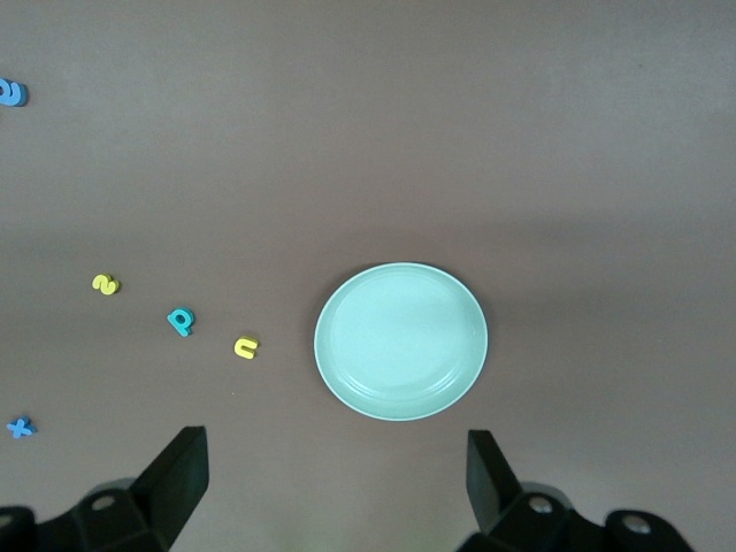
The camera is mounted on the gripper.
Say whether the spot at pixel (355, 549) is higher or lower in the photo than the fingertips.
lower
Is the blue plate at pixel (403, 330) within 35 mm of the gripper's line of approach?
nope
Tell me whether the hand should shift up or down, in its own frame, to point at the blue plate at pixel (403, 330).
down
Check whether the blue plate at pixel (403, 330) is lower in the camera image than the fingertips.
nope
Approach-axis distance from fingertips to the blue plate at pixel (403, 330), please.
35.9 cm
